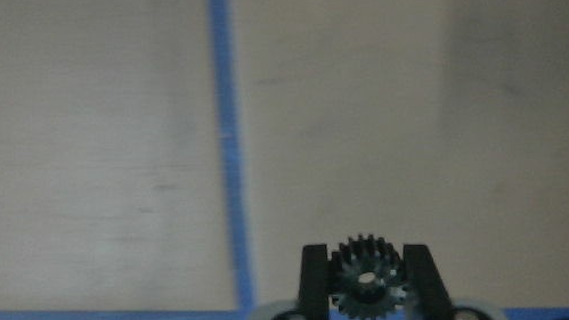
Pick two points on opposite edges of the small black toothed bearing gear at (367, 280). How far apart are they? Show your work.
True size ≈ 2.2 cm
Edge pixels: (365, 238), (369, 319)
Size in pixels = √((369 - 365)² + (319 - 238)²) = 81 px
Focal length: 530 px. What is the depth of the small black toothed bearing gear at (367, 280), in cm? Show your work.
Distance from the camera = focal length × true size / size in pixels = 530 × 2.2 / 81 = 14.4 cm
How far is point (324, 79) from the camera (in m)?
0.24
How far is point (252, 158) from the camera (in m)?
0.25
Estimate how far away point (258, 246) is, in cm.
25.9
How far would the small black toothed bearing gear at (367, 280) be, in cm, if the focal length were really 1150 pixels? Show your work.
Distance from the camera = focal length × true size / size in pixels = 1150 × 2.2 / 81 = 31.2 cm
